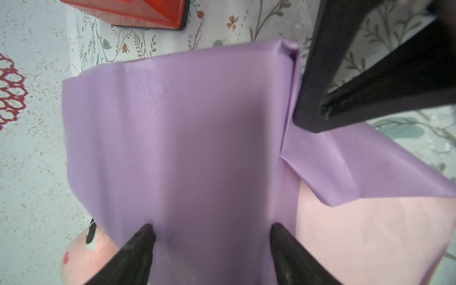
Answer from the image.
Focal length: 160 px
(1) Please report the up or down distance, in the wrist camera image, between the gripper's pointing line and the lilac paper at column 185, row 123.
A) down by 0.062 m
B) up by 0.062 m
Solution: B)
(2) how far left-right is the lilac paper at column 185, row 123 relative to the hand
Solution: Left by 0.013 m
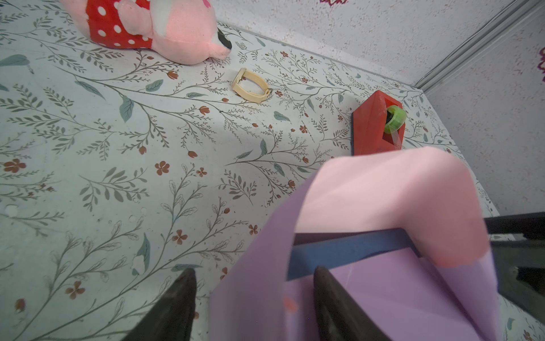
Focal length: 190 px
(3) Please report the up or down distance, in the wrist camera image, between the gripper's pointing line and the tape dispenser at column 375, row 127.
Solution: Up by 0.002 m
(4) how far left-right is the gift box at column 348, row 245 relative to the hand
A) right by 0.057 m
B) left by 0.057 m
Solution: A)
